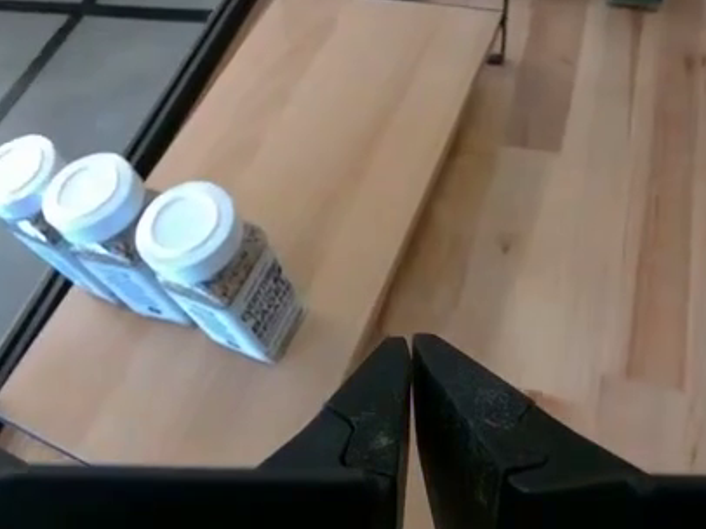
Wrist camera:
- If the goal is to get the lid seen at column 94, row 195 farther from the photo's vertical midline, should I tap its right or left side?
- Right
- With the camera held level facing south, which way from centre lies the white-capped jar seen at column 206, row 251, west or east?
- East
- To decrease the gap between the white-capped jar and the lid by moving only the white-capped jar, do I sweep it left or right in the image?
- Left
